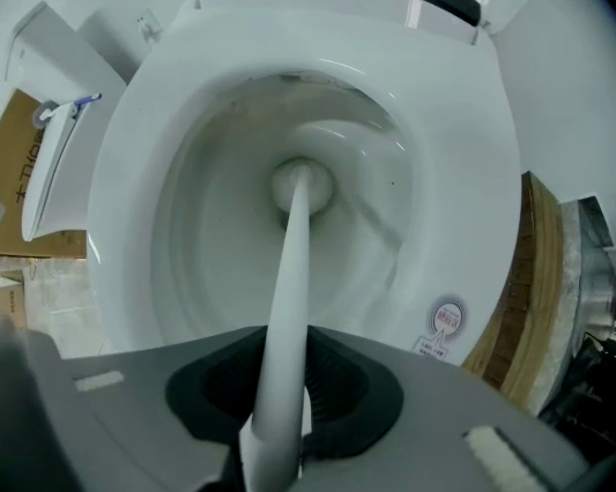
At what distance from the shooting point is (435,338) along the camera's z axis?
8.7 centimetres

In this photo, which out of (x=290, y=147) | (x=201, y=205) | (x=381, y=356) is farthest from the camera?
(x=290, y=147)

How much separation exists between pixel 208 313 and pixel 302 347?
0.186 meters

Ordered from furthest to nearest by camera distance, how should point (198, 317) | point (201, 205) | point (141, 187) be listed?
point (201, 205) → point (198, 317) → point (141, 187)

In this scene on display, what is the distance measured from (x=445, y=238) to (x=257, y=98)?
0.290 m

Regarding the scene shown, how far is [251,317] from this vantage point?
0.247 m

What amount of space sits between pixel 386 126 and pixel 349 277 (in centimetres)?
22.4

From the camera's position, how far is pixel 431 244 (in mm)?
99

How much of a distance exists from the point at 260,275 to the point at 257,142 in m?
0.225

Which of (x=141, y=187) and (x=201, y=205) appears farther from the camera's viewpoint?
(x=201, y=205)

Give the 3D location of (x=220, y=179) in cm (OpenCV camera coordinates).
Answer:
(-13.9, -10.7, 24.5)

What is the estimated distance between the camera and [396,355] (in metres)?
0.067

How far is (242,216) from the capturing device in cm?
27.5

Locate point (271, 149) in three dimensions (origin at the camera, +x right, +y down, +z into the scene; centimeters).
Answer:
(-6.1, -16.5, 26.8)

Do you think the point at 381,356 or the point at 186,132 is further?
the point at 186,132

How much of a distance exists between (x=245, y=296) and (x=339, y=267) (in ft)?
0.494

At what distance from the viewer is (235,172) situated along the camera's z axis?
0.848ft

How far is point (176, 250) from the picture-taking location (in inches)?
7.83

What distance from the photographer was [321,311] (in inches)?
9.72

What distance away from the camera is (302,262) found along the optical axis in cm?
11.9

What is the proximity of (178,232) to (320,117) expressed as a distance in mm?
276

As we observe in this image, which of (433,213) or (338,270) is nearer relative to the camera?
(433,213)

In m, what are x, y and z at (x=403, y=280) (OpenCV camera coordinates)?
(0.062, 0.022, 0.106)
